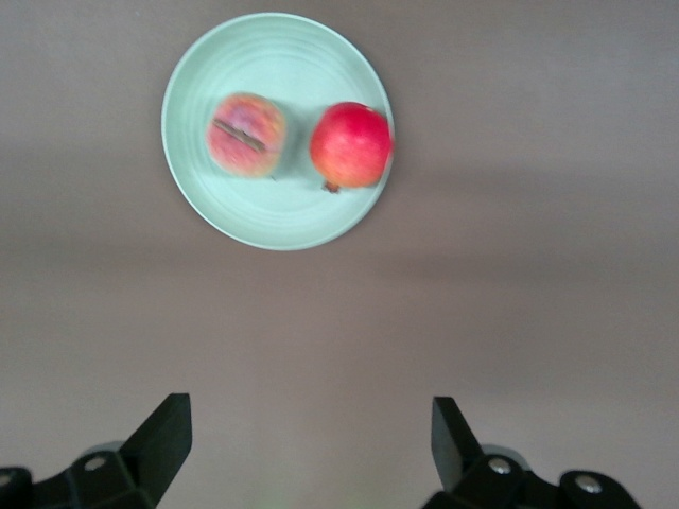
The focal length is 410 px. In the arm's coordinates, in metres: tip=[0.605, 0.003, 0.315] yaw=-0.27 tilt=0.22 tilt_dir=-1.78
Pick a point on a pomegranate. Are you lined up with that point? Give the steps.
Pomegranate: at (352, 143)
Where the gripper would land: (325, 219)
Error right in the image ≈ 0.027 m
Error up in the image ≈ 0.084 m
Image right, in the arm's axes = (cos(yaw), sin(yaw)) = (cos(-0.27), sin(-0.27)) = (0.964, -0.267)
Image up, in the arm's axes = (-sin(yaw), cos(yaw)) = (0.267, 0.964)
Move = error right × image right + error up × image up = 0.027 × (0.964, -0.267) + 0.084 × (0.267, 0.964) = (0.048, 0.074) m
New position = tip + move = (0.605, 0.003) + (0.048, 0.074) = (0.653, 0.077) m
Length of the move = √(0.048² + 0.074²) = 0.088 m
Lined up (within 0.02 m)? 0.088 ≥ 0.02, so no
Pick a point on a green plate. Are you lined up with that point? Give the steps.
Green plate: at (289, 58)
Where the gripper would land: (325, 219)
Error right in the image ≈ -0.032 m
Error up in the image ≈ 0.160 m
Image right, in the arm's axes = (cos(yaw), sin(yaw)) = (cos(-0.27), sin(-0.27)) = (0.964, -0.267)
Image up, in the arm's axes = (-sin(yaw), cos(yaw)) = (0.267, 0.964)
Move = error right × image right + error up × image up = -0.032 × (0.964, -0.267) + 0.160 × (0.267, 0.964) = (0.012, 0.163) m
New position = tip + move = (0.605, 0.003) + (0.012, 0.163) = (0.617, 0.166) m
Length of the move = √(0.012² + 0.163²) = 0.163 m
Lined up (within 0.02 m)? 0.163 ≥ 0.02, so no
